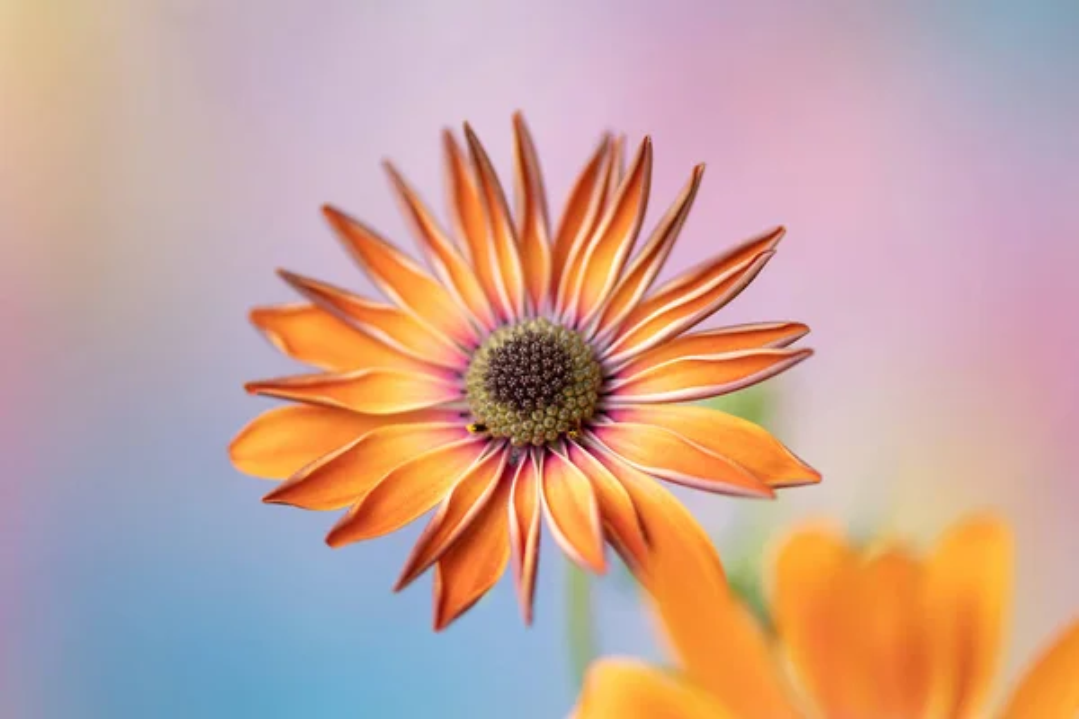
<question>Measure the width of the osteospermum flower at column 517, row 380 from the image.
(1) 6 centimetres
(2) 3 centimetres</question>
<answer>1</answer>
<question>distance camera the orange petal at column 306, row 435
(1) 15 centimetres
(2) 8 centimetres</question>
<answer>1</answer>
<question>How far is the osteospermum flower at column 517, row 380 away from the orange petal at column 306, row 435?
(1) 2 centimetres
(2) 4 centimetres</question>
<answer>1</answer>
